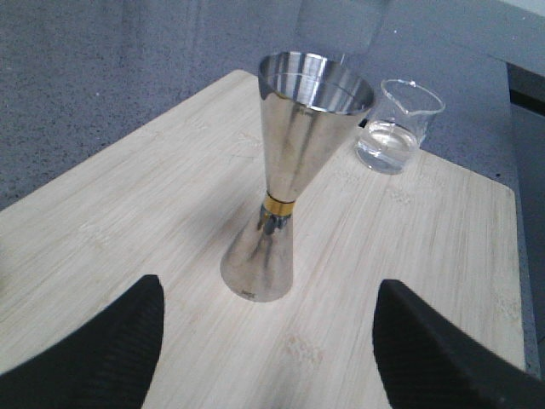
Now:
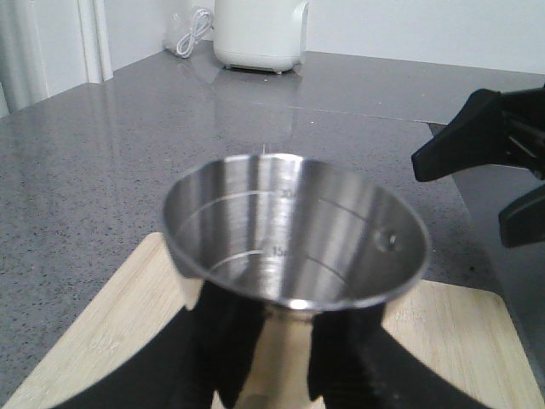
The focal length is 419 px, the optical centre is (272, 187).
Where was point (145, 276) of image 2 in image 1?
[230, 95]
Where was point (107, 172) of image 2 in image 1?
[204, 21]
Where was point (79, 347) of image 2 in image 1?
[179, 121]
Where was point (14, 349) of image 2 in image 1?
[128, 115]
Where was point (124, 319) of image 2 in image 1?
[212, 116]
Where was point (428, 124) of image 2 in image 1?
[505, 63]
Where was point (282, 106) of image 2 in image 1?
[369, 11]
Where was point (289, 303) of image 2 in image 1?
moved
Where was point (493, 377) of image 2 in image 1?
[483, 230]
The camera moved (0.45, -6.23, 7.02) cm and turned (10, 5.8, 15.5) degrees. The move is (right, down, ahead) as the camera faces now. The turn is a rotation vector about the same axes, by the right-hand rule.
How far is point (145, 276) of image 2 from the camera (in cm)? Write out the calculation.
In image 1: (230, 95)
Lens distortion: small
With the camera's turn undone = (230, 95) rotated by (-10, -5.8, -15.5) degrees = (175, 188)
Parallax in y = 188 - 276 = -88 px
Pixels from centre = 188 - 187 = 1 px
Depth = (focal length * move down - pixels from centre * move ahead) / parallax = (419 * (-6.23) - 1 * 7.02) / (-88) = (-2610.37 - 7.02) / (-88) = -2617.39 / (-88) = 29.7 cm
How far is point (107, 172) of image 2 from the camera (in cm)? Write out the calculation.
In image 1: (204, 21)
Lens distortion: small
With the camera's turn undone = (204, 21) rotated by (-10, -5.8, -15.5) degrees = (133, 126)
Parallax in y = 126 - 172 = -46 px
Pixels from centre = 126 - 187 = -61 px
Depth = (focal length * move down - pixels from centre * move ahead) / parallax = (419 * (-6.23) - (-61) * 7.02) / (-46) = (-2610.37 - (-428.22)) / (-46) = -2182.15 / (-46) = 47.4 cm
